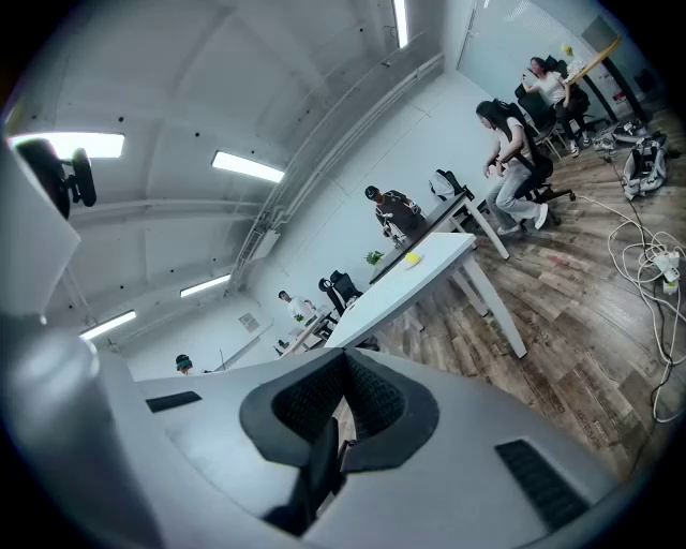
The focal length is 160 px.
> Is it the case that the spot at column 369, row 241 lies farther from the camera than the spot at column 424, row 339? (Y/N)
Y.
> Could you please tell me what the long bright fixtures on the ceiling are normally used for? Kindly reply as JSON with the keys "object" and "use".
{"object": "ceiling light", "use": "lighting up the room"}
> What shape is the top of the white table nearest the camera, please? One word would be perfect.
Rectangular
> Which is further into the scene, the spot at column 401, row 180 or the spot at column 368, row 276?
The spot at column 368, row 276.
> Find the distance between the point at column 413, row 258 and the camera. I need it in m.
Roughly 0.82m.
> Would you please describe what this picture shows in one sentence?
A tilted fisheye view from a gripper shows a workspace with a wood-look floor, white walls, tables, office chairs and several people sitting or standing.
